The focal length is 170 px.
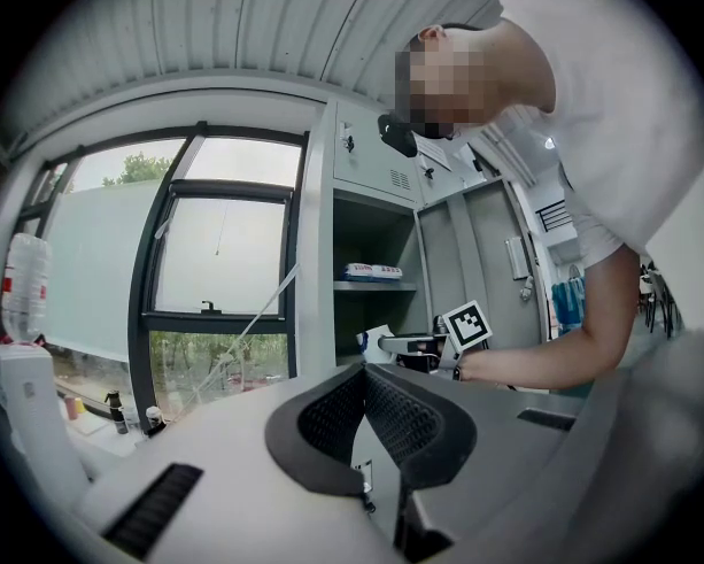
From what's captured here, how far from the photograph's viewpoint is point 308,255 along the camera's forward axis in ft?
1.50

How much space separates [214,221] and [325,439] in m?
1.22

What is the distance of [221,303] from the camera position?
0.82 metres

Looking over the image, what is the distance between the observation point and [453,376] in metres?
0.24

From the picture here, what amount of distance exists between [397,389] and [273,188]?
126.8cm

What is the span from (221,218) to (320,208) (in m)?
0.93

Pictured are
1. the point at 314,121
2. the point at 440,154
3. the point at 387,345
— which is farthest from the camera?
the point at 314,121

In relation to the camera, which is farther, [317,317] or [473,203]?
[473,203]

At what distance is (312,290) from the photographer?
0.36 metres

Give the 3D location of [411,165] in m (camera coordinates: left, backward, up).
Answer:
(-0.201, -0.505, 0.397)

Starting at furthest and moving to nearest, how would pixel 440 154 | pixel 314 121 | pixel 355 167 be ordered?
pixel 314 121, pixel 440 154, pixel 355 167

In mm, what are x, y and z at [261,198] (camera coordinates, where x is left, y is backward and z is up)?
(590, -990, 540)

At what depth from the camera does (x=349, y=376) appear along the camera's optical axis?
0.09 metres

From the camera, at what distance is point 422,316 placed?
445mm

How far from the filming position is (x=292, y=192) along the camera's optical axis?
1.05m

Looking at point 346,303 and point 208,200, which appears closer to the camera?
point 346,303

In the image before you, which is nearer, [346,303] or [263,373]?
[346,303]

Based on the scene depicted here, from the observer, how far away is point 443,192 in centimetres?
54.4

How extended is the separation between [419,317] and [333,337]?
26.4 centimetres

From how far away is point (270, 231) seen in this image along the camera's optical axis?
980 mm

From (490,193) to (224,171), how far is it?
1505 mm

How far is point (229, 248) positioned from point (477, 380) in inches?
46.29

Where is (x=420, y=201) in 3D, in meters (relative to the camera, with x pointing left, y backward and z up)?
(-0.211, -0.482, 0.249)
